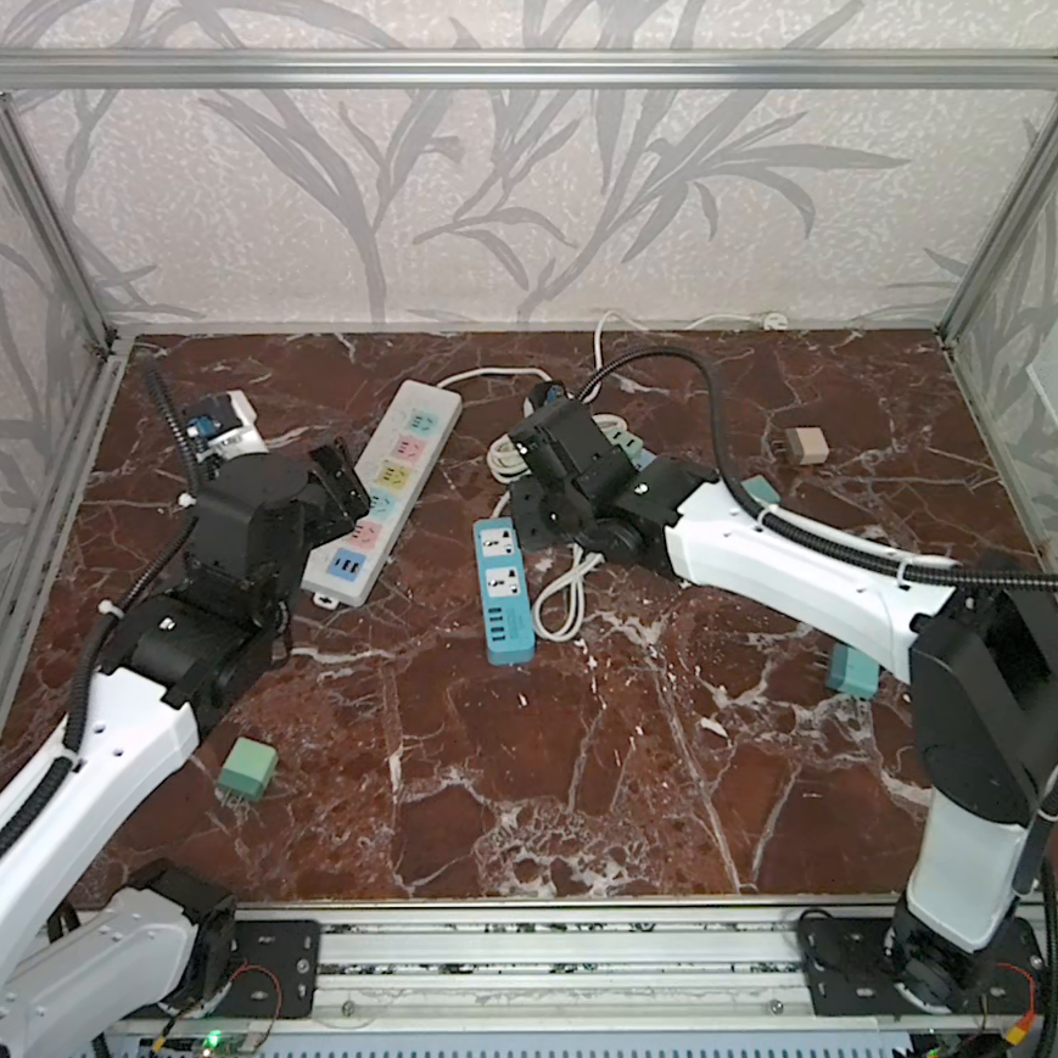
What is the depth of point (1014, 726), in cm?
48.1
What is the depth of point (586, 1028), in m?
0.738
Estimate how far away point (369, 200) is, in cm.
113.7
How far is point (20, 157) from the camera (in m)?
1.035
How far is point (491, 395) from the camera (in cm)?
118.1
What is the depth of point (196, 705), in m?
0.528
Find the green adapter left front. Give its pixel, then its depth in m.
(248, 770), 0.847 m
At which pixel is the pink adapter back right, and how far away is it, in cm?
(809, 447), 109.7 cm
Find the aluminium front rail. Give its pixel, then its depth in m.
(289, 973), 0.749 m
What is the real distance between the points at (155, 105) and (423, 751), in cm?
76.7
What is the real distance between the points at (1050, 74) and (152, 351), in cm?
113.8
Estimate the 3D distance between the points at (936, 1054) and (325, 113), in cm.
110.4
